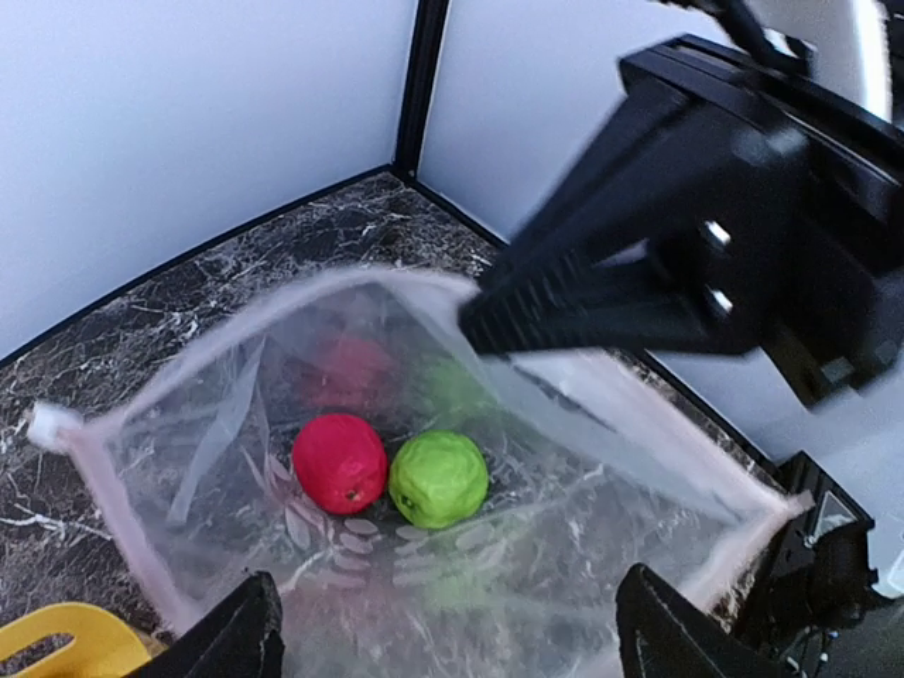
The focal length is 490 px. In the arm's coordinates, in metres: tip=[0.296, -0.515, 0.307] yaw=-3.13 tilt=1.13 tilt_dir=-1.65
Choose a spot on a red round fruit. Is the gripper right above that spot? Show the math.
Red round fruit: pixel (341, 462)
Where the gripper would land: (378, 658)
Offset right in the image ≈ -0.037 m
Offset up in the image ≈ 0.137 m
Image right, in the arm's axes = (cos(yaw), sin(yaw)) = (cos(-3.13), sin(-3.13)) = (-1.000, -0.012)
Image up, in the arm's axes = (-sin(yaw), cos(yaw)) = (0.012, -1.000)
Move = offset right × image right + offset up × image up = -0.037 × (-1.000, -0.012) + 0.137 × (0.012, -1.000) = (0.039, -0.137) m
Target = tip + move = (0.296, -0.515) + (0.039, -0.137) = (0.335, -0.652) m
Length of the move = √(0.039² + (-0.137)²) = 0.142 m
Lined up (within 0.02 m)? 0.142 ≥ 0.02, so no
